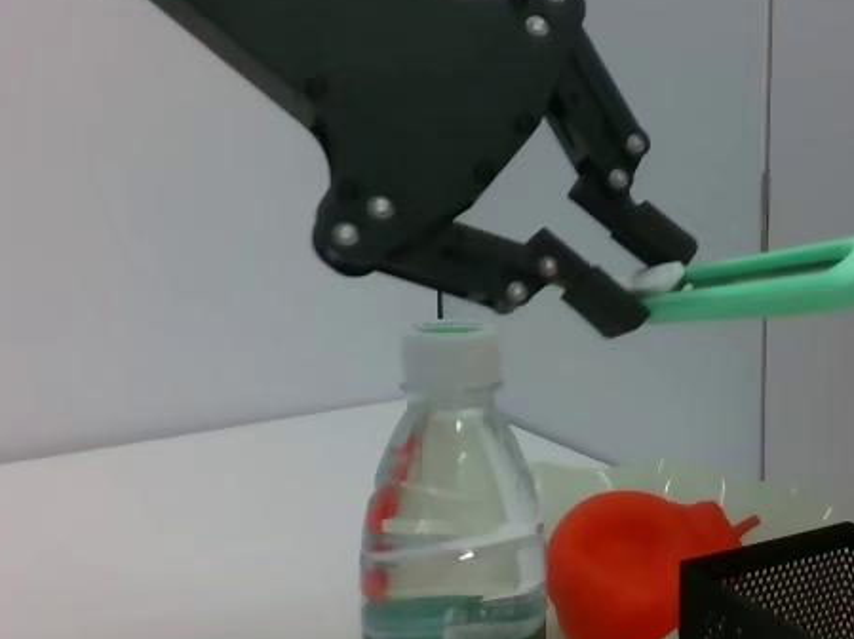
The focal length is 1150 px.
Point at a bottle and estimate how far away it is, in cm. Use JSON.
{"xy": [451, 554], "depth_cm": 35.3}
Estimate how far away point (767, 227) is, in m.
0.658
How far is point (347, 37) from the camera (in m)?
0.256
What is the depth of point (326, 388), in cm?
95.7
